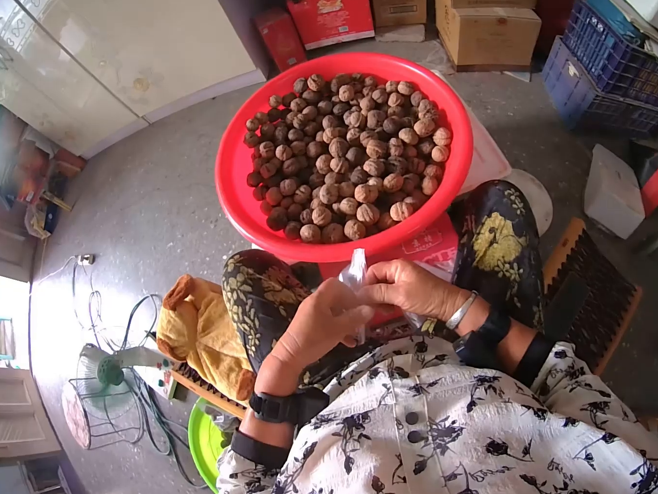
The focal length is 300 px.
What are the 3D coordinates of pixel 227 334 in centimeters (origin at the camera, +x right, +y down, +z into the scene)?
(-21.4, 17.6, 57.8)

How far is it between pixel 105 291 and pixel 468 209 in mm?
1655

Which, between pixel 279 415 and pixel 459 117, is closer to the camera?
pixel 279 415

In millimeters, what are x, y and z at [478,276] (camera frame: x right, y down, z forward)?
(226, 44, 414)

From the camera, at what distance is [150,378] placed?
3.243 feet

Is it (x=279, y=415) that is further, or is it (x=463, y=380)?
(x=279, y=415)

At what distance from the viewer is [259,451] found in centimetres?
30.3

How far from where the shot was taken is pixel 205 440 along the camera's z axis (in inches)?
29.09

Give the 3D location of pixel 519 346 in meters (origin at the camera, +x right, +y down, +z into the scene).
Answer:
(0.239, 0.125, 0.309)

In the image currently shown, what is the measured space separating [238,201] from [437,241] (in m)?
0.389

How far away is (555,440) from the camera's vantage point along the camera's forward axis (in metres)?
0.167

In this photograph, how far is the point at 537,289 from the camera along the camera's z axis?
37.5 centimetres

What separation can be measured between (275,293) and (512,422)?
0.383 m

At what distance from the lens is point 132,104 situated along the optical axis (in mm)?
1409

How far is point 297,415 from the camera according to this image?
33.5 centimetres

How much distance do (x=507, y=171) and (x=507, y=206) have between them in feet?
0.711

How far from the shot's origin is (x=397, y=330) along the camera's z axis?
1.729 ft

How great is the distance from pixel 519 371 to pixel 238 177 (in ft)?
2.094

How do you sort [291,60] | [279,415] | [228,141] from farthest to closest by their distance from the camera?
[291,60] > [228,141] > [279,415]

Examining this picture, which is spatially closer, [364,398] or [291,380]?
[364,398]

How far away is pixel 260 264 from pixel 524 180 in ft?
2.418

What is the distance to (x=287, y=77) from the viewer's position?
0.624 metres

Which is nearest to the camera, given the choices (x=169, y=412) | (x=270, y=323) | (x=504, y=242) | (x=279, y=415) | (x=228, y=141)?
(x=279, y=415)
